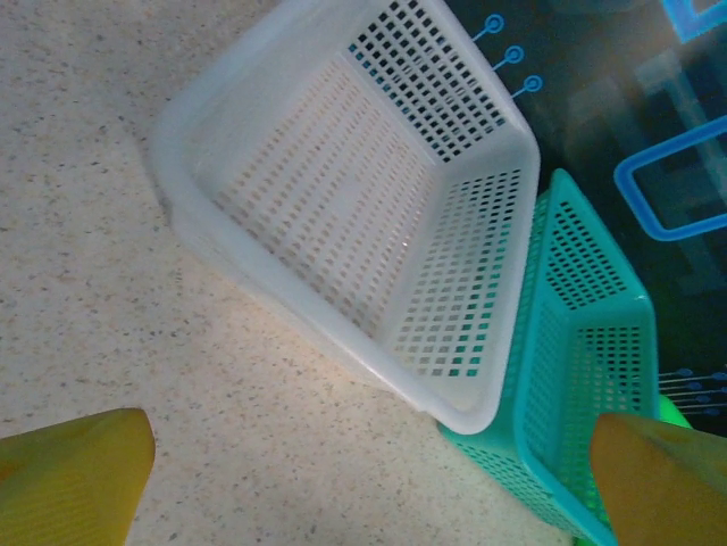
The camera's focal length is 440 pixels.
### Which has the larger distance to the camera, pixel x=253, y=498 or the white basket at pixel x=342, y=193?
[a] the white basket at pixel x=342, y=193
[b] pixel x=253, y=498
a

